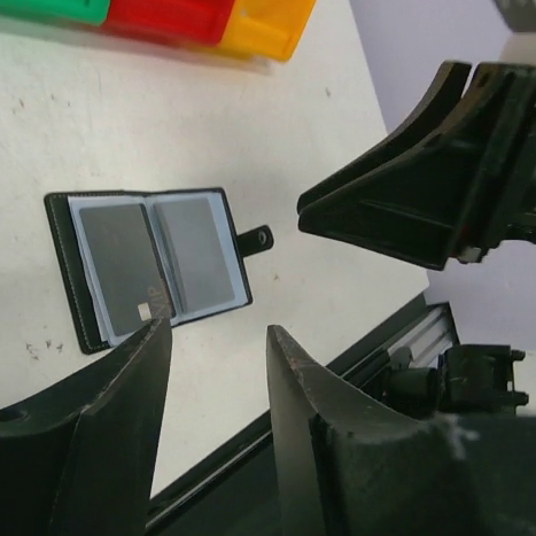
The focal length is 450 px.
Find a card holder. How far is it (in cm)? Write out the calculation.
Location: (194, 295)
Edges: (150, 192), (184, 323)
Size in pixels = √((184 − 150)² + (323 − 192)²) = 135 px
Actual size ≈ 10.0 cm
Depth = focal length × actual size / size in pixels = 450 × 10.0 / 135 = 33.3 cm
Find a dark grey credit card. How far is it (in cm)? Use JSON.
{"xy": [136, 293], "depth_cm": 30.4}
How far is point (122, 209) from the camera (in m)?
0.309
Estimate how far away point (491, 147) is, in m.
0.207
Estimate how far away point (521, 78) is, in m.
0.193
